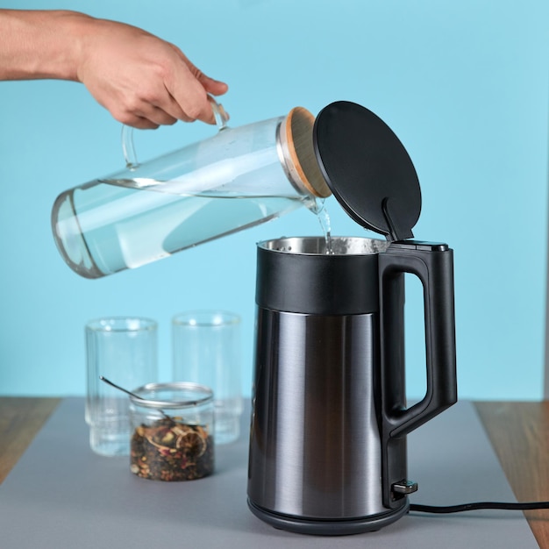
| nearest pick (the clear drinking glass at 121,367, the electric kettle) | the electric kettle |
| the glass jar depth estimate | 1.25 m |
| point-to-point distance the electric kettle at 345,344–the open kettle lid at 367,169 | 0.14 m |
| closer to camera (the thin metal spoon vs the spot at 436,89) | the thin metal spoon |
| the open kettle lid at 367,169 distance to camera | 1.12 m |
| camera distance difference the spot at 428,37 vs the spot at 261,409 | 0.46 m |
